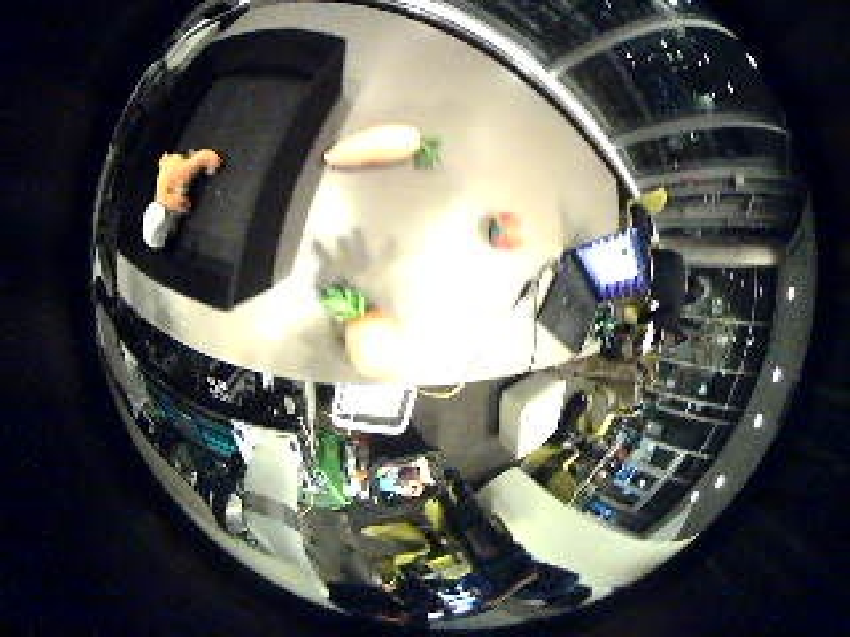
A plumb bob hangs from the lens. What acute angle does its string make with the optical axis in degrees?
26°
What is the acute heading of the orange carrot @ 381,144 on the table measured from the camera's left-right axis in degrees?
14°
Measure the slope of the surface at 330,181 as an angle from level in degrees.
0°
